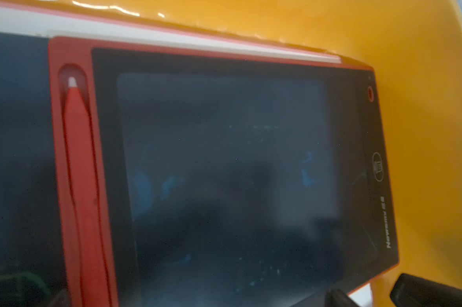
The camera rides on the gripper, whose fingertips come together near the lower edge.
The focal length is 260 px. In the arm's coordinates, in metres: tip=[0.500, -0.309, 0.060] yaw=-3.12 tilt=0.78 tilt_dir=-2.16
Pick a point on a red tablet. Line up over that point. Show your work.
Red tablet: at (223, 187)
Where the gripper would land: (176, 284)
Offset right in the image ≈ 0.025 m
Offset up in the image ≈ 0.038 m
Image right, in the arm's axes = (cos(yaw), sin(yaw)) = (cos(-3.12), sin(-3.12)) = (-1.000, -0.022)
Image up, in the arm's axes = (-sin(yaw), cos(yaw)) = (0.022, -1.000)
Move = offset right × image right + offset up × image up = 0.025 × (-1.000, -0.022) + 0.038 × (0.022, -1.000) = (-0.024, -0.039) m
Target = tip + move = (0.500, -0.309) + (-0.024, -0.039) = (0.476, -0.348) m
Length of the move = √((-0.024)² + (-0.039)²) = 0.046 m
Lined up to begin with (within 0.02 m)? 0.046 ≥ 0.02, so no
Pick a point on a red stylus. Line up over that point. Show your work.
Red stylus: at (82, 169)
Where the gripper would land: (176, 284)
Offset right in the image ≈ -0.039 m
Offset up in the image ≈ 0.045 m
Image right, in the arm's axes = (cos(yaw), sin(yaw)) = (cos(-3.12), sin(-3.12)) = (-1.000, -0.022)
Image up, in the arm's axes = (-sin(yaw), cos(yaw)) = (0.022, -1.000)
Move = offset right × image right + offset up × image up = -0.039 × (-1.000, -0.022) + 0.045 × (0.022, -1.000) = (0.040, -0.044) m
Target = tip + move = (0.500, -0.309) + (0.040, -0.044) = (0.540, -0.353) m
Length of the move = √(0.040² + (-0.044)²) = 0.059 m
Lined up to begin with (within 0.02 m)? 0.059 ≥ 0.02, so no
